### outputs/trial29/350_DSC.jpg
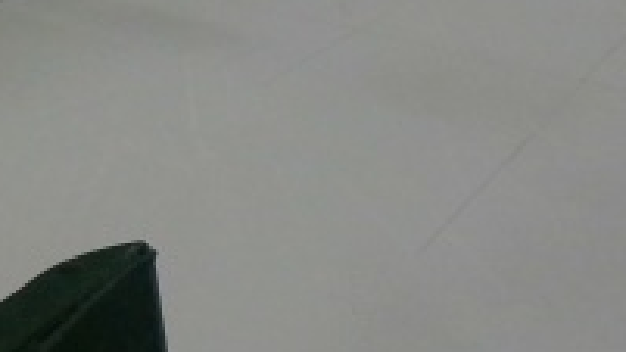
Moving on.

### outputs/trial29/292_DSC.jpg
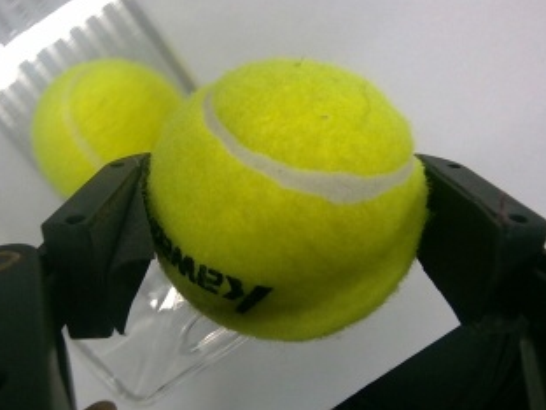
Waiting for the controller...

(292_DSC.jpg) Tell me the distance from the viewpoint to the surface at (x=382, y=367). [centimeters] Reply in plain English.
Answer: Approximately 25.3 cm.
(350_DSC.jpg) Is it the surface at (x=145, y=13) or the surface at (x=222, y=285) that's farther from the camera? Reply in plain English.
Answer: The surface at (x=145, y=13) is the farther one.
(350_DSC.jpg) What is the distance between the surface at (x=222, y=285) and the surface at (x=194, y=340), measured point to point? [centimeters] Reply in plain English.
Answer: 2.2 cm or so.
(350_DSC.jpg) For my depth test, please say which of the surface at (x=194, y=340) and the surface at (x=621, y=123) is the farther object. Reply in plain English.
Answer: The surface at (x=621, y=123), by depth.
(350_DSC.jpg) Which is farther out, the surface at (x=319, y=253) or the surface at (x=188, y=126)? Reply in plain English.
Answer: The more distant is the surface at (x=188, y=126).
